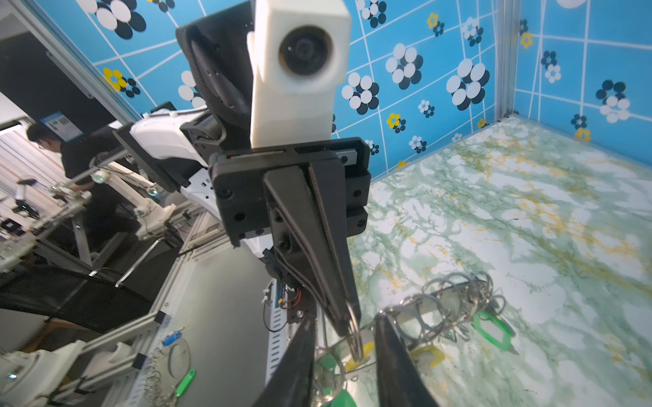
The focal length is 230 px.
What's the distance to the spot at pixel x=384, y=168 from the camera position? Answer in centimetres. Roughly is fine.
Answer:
The depth is 82 centimetres.
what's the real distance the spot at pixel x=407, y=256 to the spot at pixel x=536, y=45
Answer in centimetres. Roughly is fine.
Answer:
Looks like 62 centimetres.
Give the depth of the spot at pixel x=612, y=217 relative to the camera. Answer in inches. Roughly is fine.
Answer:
Looks like 16 inches.
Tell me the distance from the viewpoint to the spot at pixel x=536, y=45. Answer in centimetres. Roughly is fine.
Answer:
60 centimetres from the camera.
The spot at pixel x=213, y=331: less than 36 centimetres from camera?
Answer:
no
